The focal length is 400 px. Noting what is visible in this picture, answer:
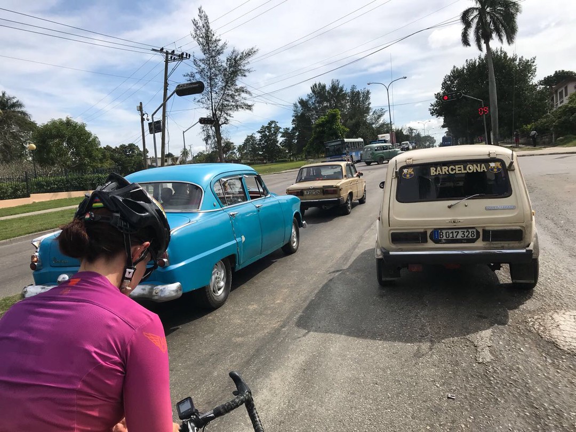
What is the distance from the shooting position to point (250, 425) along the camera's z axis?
292cm

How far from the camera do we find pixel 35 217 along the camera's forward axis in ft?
54.7

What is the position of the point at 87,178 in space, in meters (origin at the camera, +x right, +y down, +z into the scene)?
(-14.09, -2.65, 28.30)

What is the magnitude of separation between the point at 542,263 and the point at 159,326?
6.22 meters

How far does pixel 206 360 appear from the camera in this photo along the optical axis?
3.86m

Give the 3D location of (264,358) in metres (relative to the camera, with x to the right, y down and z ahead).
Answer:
(-0.22, 1.35, 3.80)

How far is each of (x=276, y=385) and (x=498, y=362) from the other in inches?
75.1

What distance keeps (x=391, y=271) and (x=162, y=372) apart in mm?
4415

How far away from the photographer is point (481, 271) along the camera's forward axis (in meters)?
5.80

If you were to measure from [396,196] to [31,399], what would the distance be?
15.2 ft

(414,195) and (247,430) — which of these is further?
(414,195)

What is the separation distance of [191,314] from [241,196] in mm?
1946

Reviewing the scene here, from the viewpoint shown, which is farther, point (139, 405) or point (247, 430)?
point (247, 430)

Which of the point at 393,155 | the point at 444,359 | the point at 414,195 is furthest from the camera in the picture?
the point at 393,155

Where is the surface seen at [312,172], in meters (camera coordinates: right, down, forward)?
(0.79, -1.42, 13.10)

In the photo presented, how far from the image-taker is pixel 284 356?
3822 millimetres

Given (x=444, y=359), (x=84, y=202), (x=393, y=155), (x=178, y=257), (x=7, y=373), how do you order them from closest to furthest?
(x=7, y=373) → (x=84, y=202) → (x=444, y=359) → (x=178, y=257) → (x=393, y=155)

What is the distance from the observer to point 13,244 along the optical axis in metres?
11.7

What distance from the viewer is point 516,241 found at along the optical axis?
4598 millimetres

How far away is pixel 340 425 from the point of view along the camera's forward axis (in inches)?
110

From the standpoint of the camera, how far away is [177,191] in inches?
212

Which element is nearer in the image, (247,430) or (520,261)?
(247,430)

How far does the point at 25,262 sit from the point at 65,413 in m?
9.58
